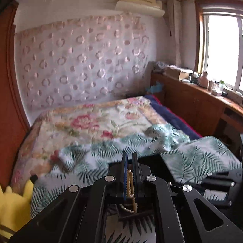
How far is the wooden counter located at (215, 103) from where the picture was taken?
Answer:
0.98 m
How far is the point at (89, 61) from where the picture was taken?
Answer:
1.64 m
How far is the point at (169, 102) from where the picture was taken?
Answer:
1.77 m
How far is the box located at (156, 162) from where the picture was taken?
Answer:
0.26 m
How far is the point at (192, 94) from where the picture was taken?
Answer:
1.29 m
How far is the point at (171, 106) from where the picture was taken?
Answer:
1.75 m
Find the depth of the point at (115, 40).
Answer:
1.56 m
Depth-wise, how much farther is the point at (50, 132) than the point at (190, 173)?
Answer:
0.60 m
